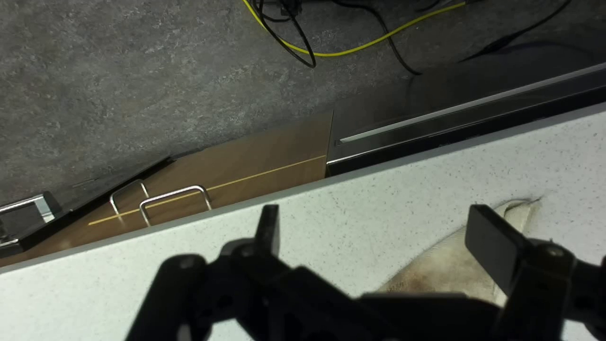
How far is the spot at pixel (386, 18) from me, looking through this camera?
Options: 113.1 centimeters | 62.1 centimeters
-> 113.1 centimeters
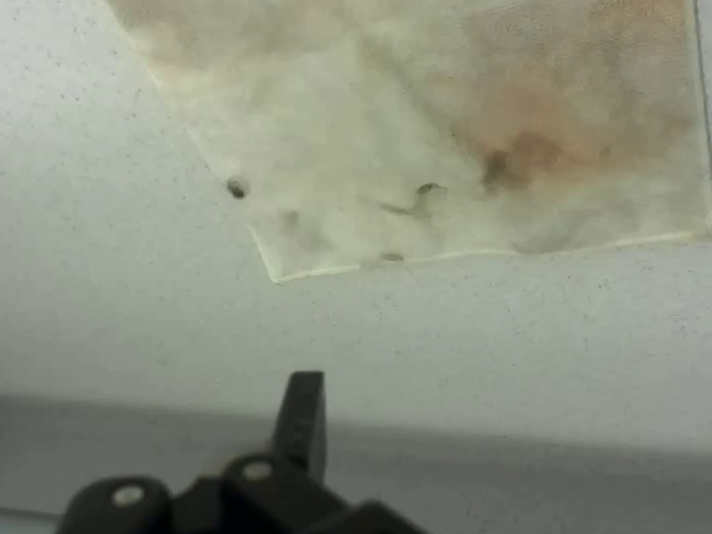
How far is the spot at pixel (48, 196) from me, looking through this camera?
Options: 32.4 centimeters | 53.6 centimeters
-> 53.6 centimeters
